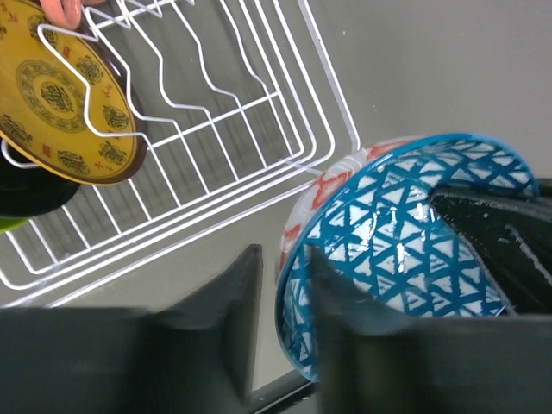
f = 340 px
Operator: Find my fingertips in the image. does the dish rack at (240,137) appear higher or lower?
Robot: The dish rack at (240,137) is higher in the image.
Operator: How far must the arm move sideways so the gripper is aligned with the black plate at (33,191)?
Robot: It's 182 millimeters left.
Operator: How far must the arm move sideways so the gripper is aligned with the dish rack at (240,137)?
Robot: It's 44 millimeters left.
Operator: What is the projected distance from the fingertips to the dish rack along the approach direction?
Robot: 195 millimeters in the pointing direction.
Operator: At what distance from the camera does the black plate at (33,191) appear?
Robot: Approximately 243 millimeters.
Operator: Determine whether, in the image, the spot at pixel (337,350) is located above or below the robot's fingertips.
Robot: In the image, the spot at pixel (337,350) is below the robot's fingertips.
